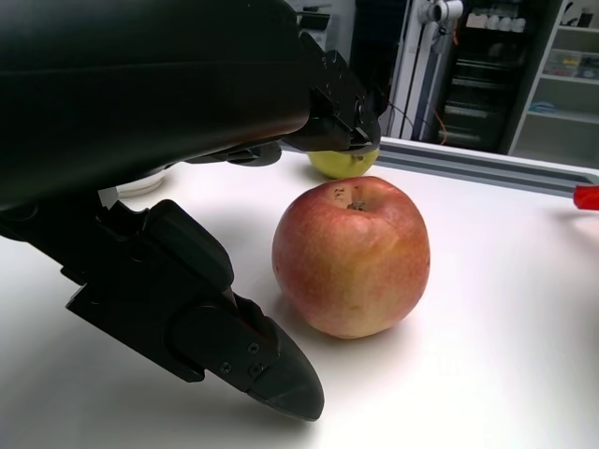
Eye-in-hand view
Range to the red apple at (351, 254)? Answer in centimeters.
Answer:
approx. 12.6 cm
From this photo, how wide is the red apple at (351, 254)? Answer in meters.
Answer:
approx. 0.061 m
